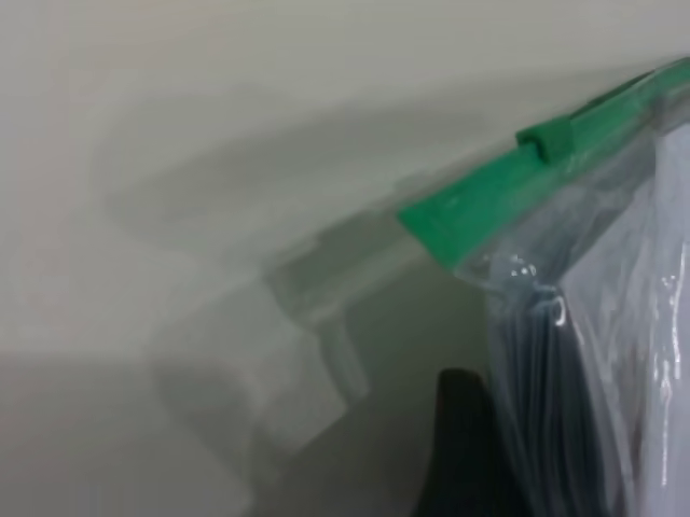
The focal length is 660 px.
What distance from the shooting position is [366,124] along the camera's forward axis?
125 mm

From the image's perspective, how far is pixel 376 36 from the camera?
0.13 m

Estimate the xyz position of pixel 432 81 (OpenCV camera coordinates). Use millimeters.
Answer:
(16, -38, 135)

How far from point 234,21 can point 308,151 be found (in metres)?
0.03

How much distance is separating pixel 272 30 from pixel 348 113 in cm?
2.0

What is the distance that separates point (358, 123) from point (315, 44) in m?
0.02

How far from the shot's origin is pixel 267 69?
117 millimetres

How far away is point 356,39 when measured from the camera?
0.419 feet

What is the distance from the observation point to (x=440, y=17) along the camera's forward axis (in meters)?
0.14

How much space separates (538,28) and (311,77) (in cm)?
6.7

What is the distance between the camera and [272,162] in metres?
0.11

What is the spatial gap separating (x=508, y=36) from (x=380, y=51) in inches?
1.46

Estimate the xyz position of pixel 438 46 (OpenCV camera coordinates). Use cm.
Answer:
(1.8, -4.6, 13.7)

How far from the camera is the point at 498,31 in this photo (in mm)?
148

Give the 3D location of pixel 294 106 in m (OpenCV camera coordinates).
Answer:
(-0.010, -0.029, 0.118)

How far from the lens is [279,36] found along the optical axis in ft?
0.39

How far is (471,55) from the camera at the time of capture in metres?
0.14
